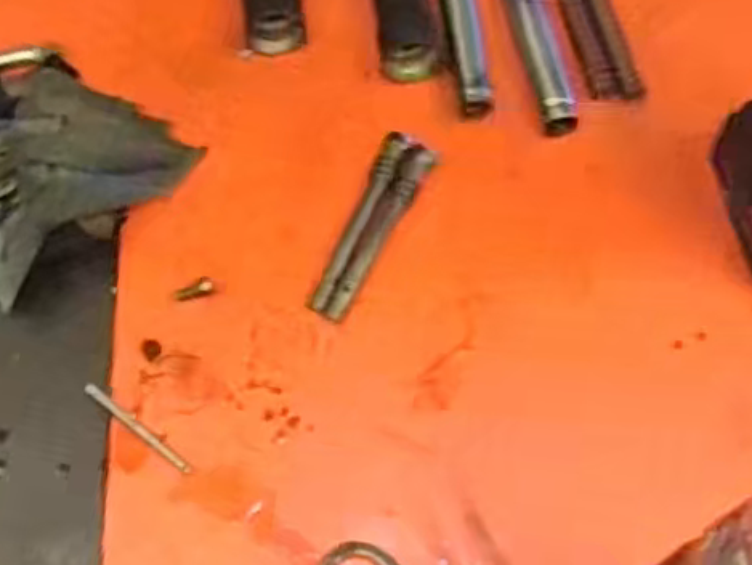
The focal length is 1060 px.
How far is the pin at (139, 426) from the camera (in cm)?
62.4
